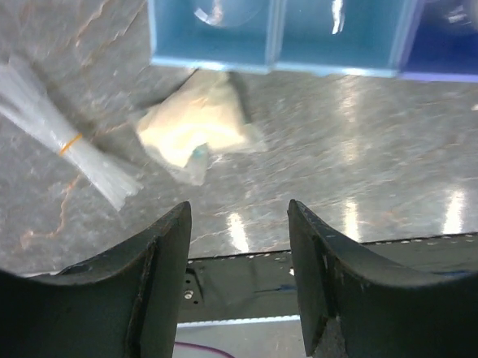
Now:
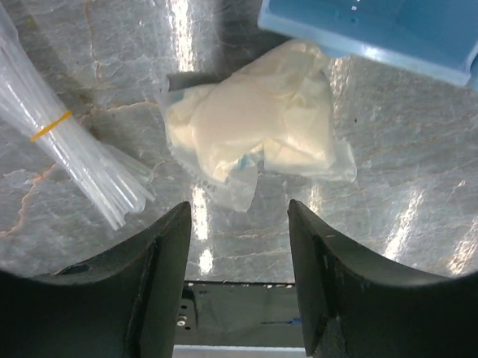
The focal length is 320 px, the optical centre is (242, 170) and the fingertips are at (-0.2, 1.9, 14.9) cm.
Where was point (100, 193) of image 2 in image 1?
[105, 186]
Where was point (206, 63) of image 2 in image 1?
[158, 91]
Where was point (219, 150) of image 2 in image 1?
[171, 142]
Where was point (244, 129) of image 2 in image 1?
[179, 125]
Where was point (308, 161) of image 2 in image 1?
[230, 141]
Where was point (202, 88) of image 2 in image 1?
[155, 106]
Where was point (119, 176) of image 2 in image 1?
[117, 173]
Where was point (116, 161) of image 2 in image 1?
[115, 163]
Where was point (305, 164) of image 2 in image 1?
[231, 144]
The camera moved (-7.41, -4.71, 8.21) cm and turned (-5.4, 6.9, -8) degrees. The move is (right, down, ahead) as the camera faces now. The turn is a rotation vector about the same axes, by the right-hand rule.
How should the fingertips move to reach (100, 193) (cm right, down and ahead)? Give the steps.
Match in image 1: (105, 186)
Lens distortion: small
Without the rotation = (105, 186) rotated by (5.4, -6.9, 8) degrees = (58, 133)
Shift in y = 133 - 193 = -60 px
Pixels from centre = 133 - 170 = -37 px
Depth = (focal length * move down - pixels from centre * move ahead) / shift = (320 * (-4.71) - (-37) * 8.21) / (-60) = (-1507.2 - (-303.77)) / (-60) = -1203.43 / (-60) = 20.1 cm
Right of the camera = (x - centre x) * depth / focal length = (100 - 242) * 20.1 / 320 = -8.9 cm
Down from the camera = (y - centre y) * depth / focal length = (193 - 170) * 20.1 / 320 = 1.4 cm
From the fingertips = (right, down, depth) - fingertips = (-8.9, 1.4, 20.1) - (-0.2, 1.9, 14.9) = (-8.7, -0.5, 5.2) cm
If I closed now, would that point be between the fingertips? no
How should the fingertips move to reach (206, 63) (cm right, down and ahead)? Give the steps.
Match in image 1: (158, 91)
Lens distortion: small
Without the rotation = (158, 91) rotated by (5.4, -6.9, 8) degrees = (127, 40)
Shift in x = 127 - 206 = -79 px
Pixels from centre = 127 - 242 = -115 px
Depth = (focal length * move right - pixels from centre * move ahead) / shift = (320 * (-7.41) - (-115) * 8.21) / (-79) = (-2371.2 - (-944.15)) / (-79) = -1427.05 / (-79) = 18.1 cm
Right of the camera = (x - centre x) * depth / focal length = (206 - 242) * 18.1 / 320 = -2.0 cm
Down from the camera = (y - centre y) * depth / focal length = (63 - 170) * 18.1 / 320 = -6.1 cm
From the fingertips = (right, down, depth) - fingertips = (-2.0, -6.1, 18.1) - (-0.2, 1.9, 14.9) = (-1.8, -8.0, 3.2) cm
If I closed now, would that point be between the fingertips? no
